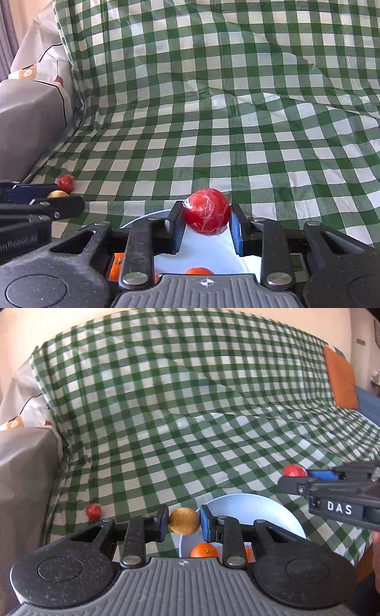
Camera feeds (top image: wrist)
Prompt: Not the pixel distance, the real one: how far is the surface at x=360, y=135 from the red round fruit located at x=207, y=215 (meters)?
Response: 0.41m

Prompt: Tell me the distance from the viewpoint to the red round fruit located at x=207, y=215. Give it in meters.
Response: 0.13m

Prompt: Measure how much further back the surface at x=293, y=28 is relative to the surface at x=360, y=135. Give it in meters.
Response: 0.12m

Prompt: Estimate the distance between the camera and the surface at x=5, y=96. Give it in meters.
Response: 0.43m

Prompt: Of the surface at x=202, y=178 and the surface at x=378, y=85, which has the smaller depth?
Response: the surface at x=202, y=178

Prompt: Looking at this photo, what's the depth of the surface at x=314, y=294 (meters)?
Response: 0.05m

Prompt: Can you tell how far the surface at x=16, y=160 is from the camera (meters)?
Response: 0.39m

